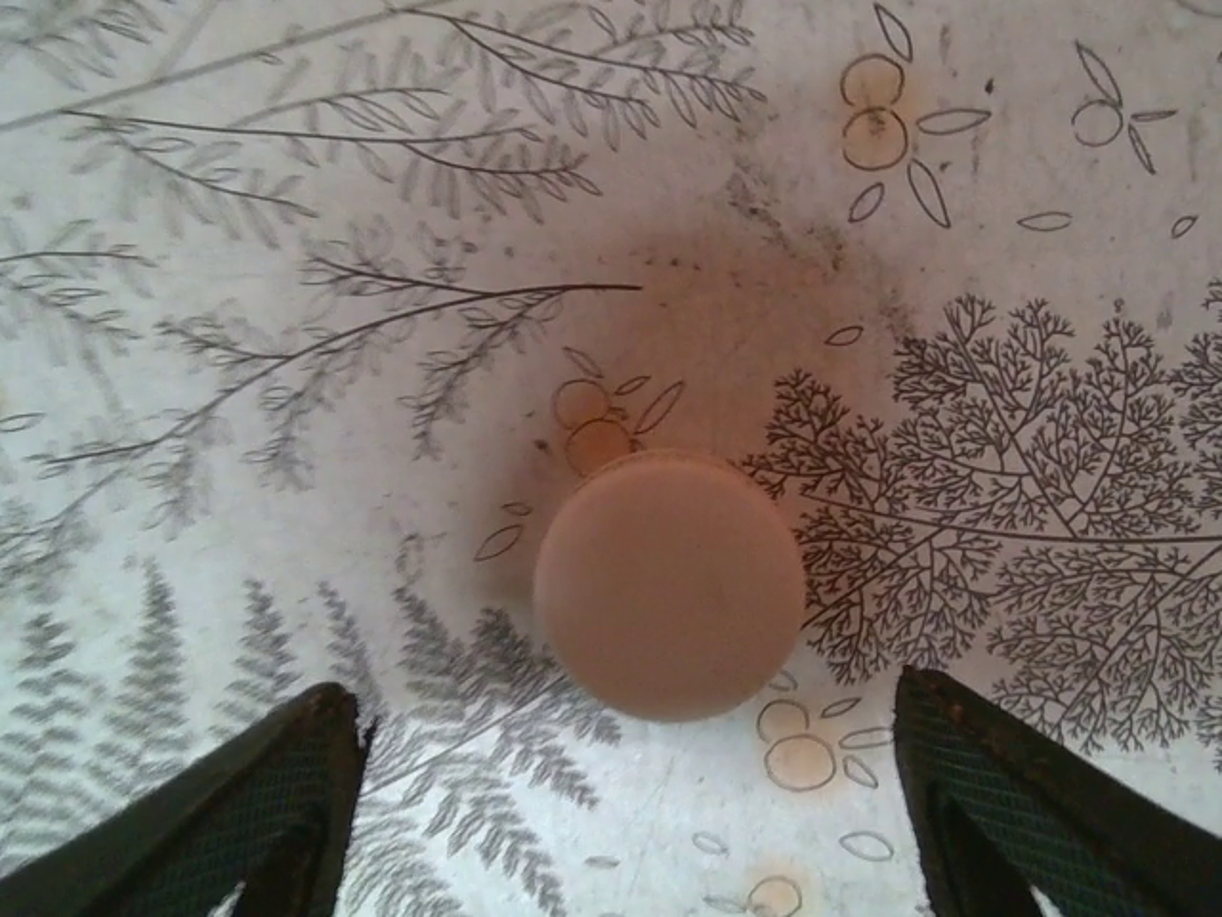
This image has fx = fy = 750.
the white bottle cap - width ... 3.9 centimetres
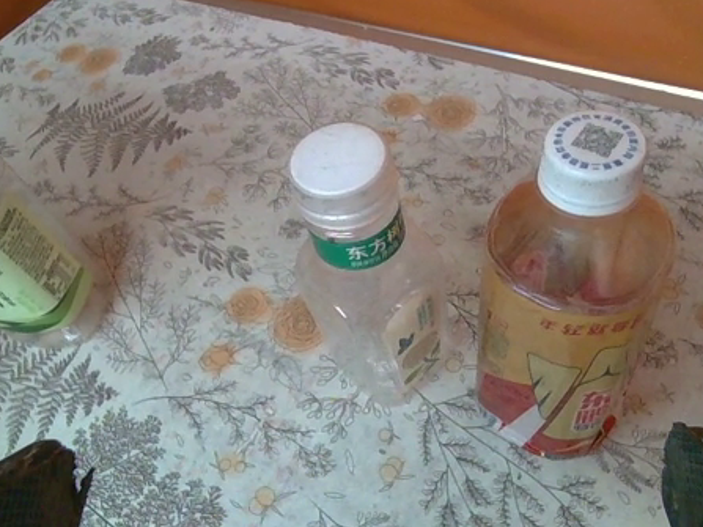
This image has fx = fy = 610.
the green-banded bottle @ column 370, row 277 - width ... 6.5 centimetres
